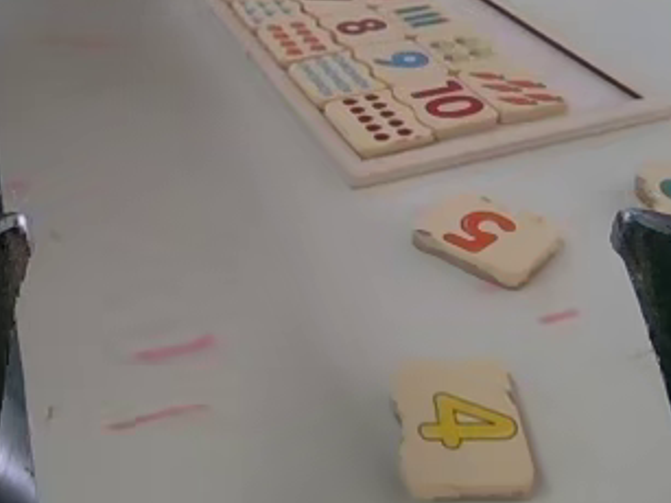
Please tell me the depth of the spot at pixel (564, 79) as seen from the camera. (Unit: inches) A rough figure will do.
=> 13in
Tell me the distance between the spot at pixel (352, 149) and the spot at pixel (503, 281). (Unit: inches) A rough figure will do.
=> 3in
Who's closer to the camera, the spot at pixel (125, 475) or the spot at pixel (545, 27)?
=> the spot at pixel (125, 475)
